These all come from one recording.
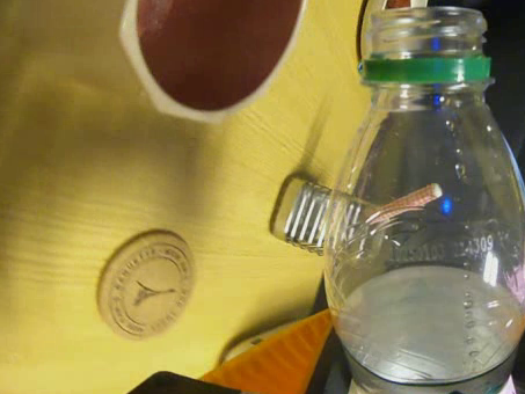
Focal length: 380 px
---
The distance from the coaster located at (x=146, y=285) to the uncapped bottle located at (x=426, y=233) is 21.6 cm.
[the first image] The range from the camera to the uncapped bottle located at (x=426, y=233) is 8.2 cm.
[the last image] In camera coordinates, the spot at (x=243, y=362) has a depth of 11.1 cm.
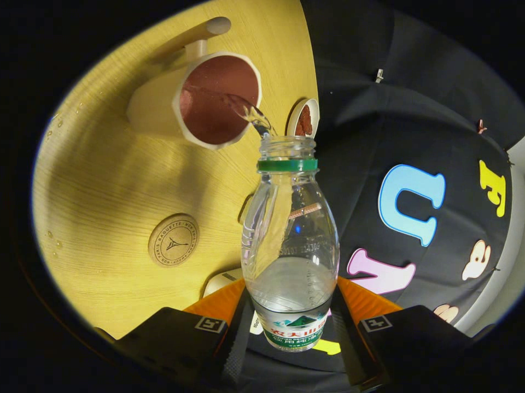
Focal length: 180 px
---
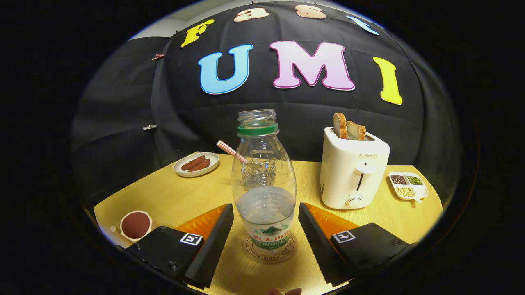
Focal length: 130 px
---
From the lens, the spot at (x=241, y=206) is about 10.4 cm away.
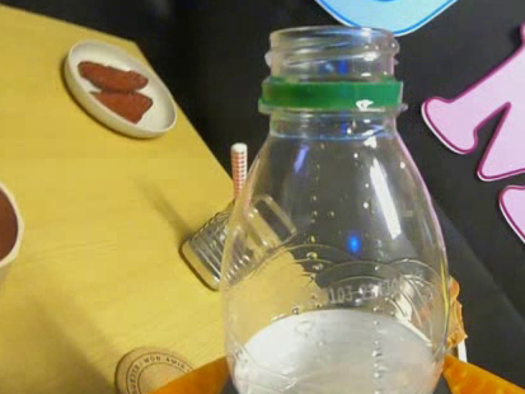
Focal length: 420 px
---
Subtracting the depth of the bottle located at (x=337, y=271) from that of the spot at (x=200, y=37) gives 67.2 cm.
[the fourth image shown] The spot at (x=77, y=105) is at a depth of 52.7 cm.
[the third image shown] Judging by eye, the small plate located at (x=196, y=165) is 49.7 cm from the camera.
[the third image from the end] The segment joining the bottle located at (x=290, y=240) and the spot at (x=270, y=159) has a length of 4.9 cm.
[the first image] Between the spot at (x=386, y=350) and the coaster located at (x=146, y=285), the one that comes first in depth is the spot at (x=386, y=350).
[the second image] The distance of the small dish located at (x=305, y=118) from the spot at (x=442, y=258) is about 80.1 cm.
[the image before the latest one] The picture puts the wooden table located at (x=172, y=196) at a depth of 31.1 cm.
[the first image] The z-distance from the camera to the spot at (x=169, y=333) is 27.6 cm.
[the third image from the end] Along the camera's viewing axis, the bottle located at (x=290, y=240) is 8.8 cm out.
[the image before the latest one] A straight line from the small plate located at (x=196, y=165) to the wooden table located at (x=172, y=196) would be 20.9 cm long.
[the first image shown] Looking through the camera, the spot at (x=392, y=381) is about 9.8 cm away.
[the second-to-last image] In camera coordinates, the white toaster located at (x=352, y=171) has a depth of 19.4 cm.
